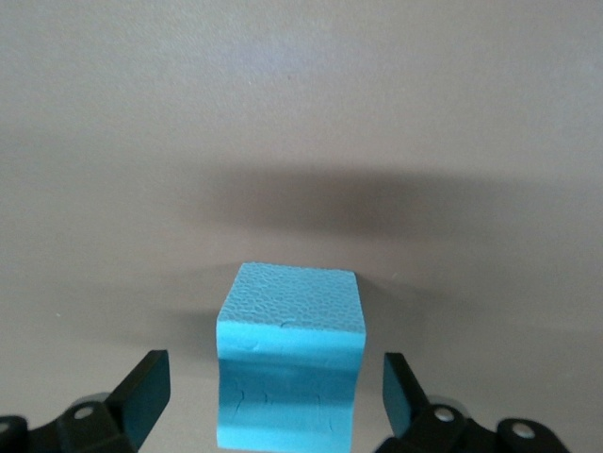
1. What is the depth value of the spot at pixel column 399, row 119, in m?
0.175
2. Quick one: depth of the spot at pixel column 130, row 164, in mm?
184
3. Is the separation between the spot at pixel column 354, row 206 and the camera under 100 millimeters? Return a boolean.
False
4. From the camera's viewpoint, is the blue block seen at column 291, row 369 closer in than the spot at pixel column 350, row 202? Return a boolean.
True
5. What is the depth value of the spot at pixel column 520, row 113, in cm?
17.3
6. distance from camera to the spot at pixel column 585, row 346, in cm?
20.8
